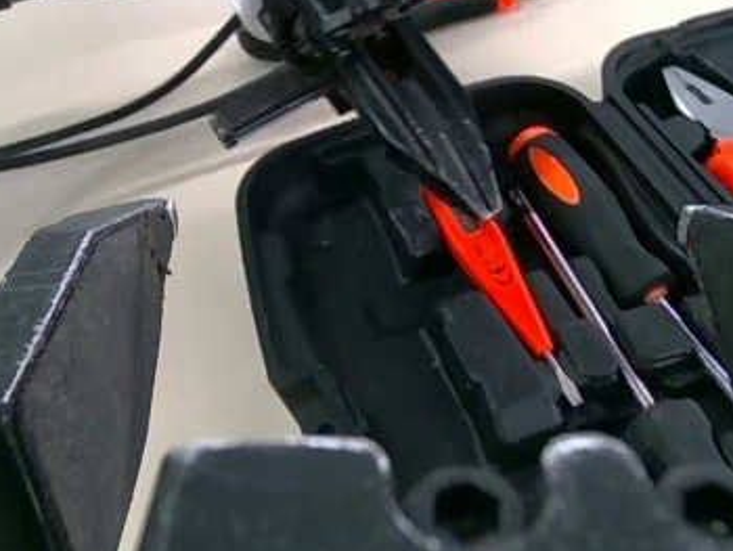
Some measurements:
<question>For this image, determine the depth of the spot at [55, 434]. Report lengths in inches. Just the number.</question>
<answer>2.6</answer>
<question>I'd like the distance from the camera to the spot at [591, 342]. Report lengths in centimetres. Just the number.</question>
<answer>24.4</answer>
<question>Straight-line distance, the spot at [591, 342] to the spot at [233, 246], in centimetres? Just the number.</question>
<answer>14.0</answer>
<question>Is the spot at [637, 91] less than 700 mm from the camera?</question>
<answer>yes</answer>
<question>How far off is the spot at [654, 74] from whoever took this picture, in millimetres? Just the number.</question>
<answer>330</answer>
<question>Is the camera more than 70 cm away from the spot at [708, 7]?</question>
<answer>no</answer>
